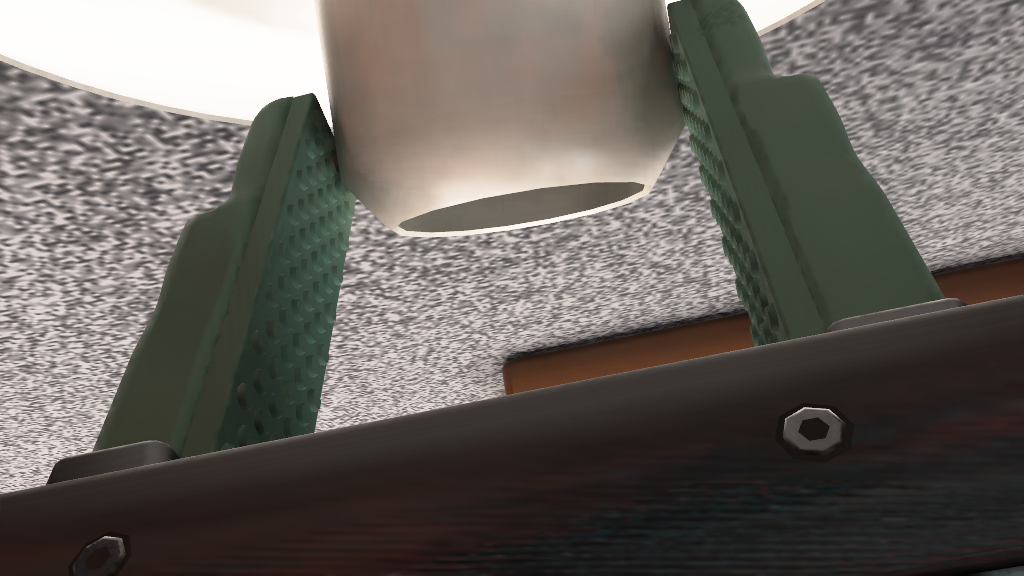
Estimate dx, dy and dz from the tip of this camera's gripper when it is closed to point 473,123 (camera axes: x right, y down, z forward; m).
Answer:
(-0.003, 0.008, -0.025)

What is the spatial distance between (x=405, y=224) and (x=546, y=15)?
0.156 ft

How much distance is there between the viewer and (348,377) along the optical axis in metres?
0.59

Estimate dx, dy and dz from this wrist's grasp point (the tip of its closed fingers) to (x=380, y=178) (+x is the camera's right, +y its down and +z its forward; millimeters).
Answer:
(-17, 14, -14)

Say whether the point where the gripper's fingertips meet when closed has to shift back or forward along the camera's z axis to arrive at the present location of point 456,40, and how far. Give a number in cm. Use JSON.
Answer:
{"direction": "back", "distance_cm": 2.4}

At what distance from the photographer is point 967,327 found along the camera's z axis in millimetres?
63

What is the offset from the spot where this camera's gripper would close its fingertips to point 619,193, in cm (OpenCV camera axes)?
(2.0, 1.3, 1.3)

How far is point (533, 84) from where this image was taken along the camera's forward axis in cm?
12.4

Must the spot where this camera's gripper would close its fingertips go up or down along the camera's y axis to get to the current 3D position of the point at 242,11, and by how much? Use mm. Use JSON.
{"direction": "up", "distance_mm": 36}

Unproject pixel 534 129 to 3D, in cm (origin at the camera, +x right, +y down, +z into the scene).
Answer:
(0.3, -2.1, 12.5)

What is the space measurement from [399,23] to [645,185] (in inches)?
1.82

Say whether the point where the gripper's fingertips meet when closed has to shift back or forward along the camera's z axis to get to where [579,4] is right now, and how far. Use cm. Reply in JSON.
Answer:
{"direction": "back", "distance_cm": 2.2}

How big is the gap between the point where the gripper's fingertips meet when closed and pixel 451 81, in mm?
26

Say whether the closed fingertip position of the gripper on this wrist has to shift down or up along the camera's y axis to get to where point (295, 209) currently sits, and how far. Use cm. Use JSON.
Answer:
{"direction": "down", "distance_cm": 1.9}

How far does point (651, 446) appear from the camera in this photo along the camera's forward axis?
0.203 feet

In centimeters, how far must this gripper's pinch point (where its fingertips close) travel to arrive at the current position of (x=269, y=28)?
10.1

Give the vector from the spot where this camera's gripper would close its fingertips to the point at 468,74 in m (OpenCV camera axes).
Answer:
(-0.004, 0.001, -0.025)

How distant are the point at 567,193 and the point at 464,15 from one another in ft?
0.17

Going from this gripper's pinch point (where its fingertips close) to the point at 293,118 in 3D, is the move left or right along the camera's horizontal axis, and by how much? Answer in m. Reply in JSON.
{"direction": "left", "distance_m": 0.032}

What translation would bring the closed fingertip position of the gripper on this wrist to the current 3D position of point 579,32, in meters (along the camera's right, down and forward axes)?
(0.011, -0.005, -0.023)
